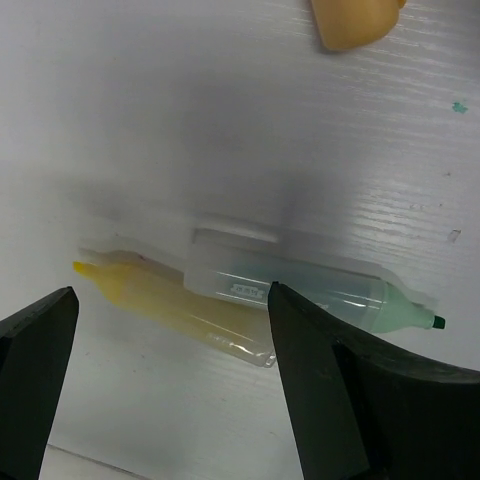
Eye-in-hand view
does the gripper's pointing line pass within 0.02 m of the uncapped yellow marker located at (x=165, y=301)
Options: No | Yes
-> No
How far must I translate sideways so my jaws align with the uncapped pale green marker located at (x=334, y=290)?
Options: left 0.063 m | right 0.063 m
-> right 0.063 m
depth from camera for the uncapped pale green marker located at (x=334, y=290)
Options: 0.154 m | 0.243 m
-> 0.154 m
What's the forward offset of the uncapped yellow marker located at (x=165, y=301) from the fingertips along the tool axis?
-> 0.017 m
